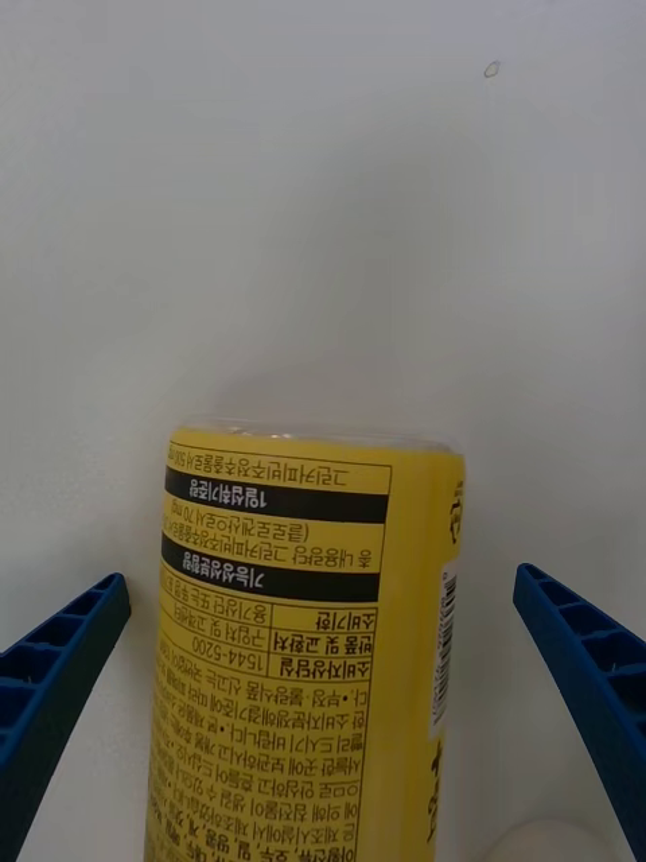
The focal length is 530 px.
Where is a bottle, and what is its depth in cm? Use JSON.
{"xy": [304, 647], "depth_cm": 8.7}
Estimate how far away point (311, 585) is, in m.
0.09
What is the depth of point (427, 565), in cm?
9.3
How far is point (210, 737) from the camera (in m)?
0.09
